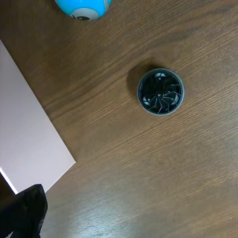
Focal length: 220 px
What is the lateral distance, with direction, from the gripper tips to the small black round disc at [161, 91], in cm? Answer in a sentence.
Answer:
The TCP must translate sideways to align with the small black round disc at [161, 91], by 1.2 centimeters to the right.
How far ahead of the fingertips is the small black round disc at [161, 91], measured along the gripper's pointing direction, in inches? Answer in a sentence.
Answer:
In the pointing direction, the distance still to close between the jaws and the small black round disc at [161, 91] is 6.2 inches.
